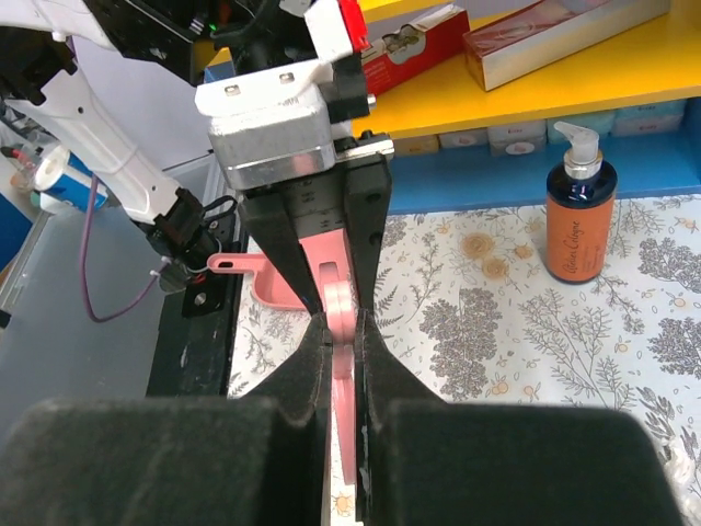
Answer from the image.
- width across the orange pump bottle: 54 millimetres
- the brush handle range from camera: 139 millimetres
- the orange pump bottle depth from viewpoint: 378 millimetres
